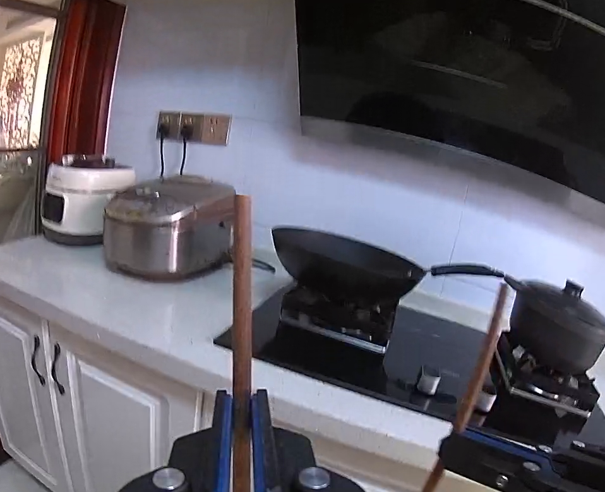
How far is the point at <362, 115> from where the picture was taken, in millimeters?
872 mm
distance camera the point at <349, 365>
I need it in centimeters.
61.3 cm
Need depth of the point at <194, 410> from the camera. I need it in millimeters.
574 mm
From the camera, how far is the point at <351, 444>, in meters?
0.471 m
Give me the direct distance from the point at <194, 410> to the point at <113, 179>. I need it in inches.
27.7 in
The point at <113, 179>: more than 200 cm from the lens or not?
No
